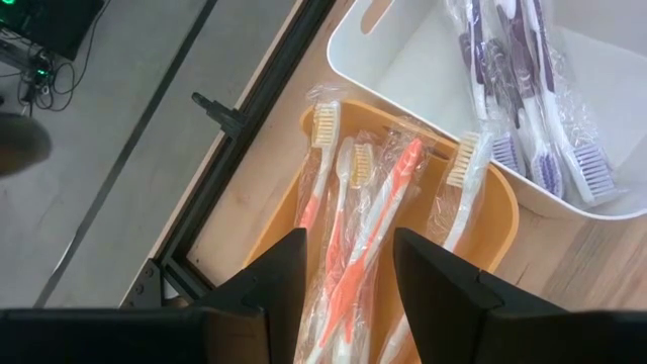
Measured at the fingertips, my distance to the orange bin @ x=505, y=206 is 0.095 m.
